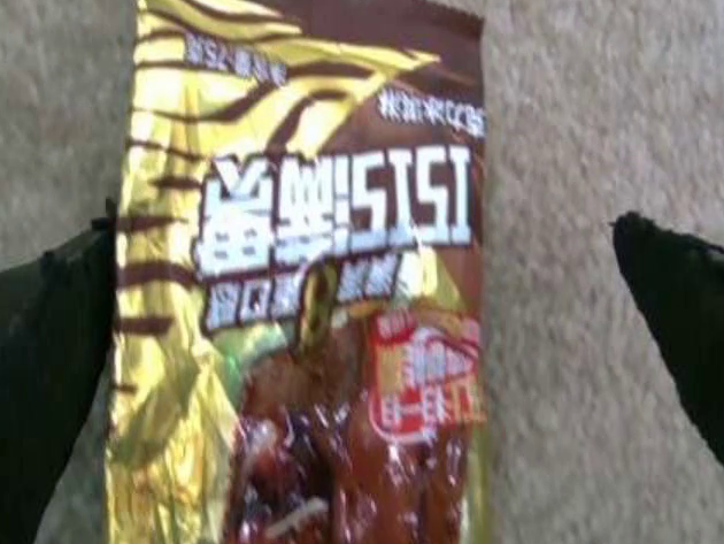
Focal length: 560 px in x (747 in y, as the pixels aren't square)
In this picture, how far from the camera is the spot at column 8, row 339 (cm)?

It's 7.6 cm away.

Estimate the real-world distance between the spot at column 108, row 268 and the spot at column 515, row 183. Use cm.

Best guess: 10.1 cm.

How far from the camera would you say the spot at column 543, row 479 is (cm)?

13.7 cm.

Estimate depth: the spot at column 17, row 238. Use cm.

Estimated at 11.5 cm.

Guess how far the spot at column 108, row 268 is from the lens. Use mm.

I'd say 107 mm.

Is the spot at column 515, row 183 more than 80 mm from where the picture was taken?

yes

